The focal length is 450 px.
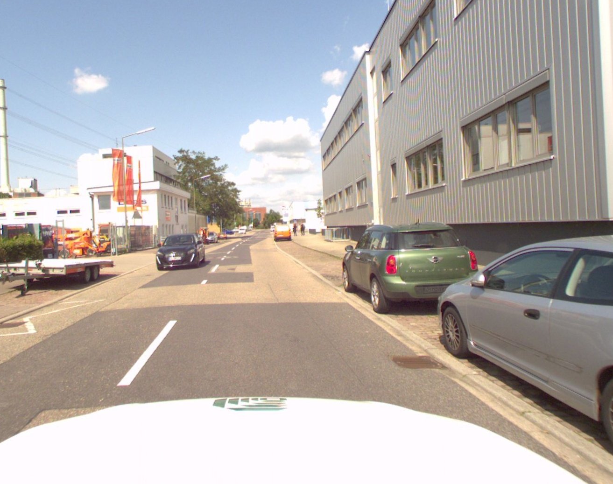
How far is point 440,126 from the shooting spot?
1607 cm

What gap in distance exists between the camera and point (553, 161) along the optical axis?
32.9 feet

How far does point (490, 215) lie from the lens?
508 inches

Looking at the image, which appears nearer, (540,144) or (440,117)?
(540,144)

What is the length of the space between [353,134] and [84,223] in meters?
26.6

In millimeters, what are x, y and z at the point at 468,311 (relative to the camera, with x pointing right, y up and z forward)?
(1704, -733, 5271)

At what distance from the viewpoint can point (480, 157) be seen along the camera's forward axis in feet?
44.1

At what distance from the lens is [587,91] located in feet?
29.1

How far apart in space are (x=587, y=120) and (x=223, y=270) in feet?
38.2

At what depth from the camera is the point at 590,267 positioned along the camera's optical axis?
13.2ft

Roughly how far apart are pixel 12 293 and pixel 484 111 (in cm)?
1385

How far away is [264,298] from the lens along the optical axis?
32.2 ft

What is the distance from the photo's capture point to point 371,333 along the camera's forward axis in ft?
22.2

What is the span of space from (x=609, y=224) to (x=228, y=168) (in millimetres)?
71675

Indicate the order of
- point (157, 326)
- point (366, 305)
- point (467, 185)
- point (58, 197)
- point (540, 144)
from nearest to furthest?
point (157, 326)
point (366, 305)
point (540, 144)
point (467, 185)
point (58, 197)

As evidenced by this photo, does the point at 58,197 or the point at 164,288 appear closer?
the point at 164,288

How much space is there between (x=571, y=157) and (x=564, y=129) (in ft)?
1.97

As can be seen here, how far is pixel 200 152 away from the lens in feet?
245

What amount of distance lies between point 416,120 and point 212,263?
10.4 m

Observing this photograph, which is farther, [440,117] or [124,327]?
[440,117]

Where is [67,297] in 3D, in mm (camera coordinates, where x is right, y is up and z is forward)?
(-6374, -1454, 11284)

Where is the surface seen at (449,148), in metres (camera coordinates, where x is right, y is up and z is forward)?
(4.44, 3.00, 15.26)

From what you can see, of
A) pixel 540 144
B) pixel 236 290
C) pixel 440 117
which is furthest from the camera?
pixel 440 117
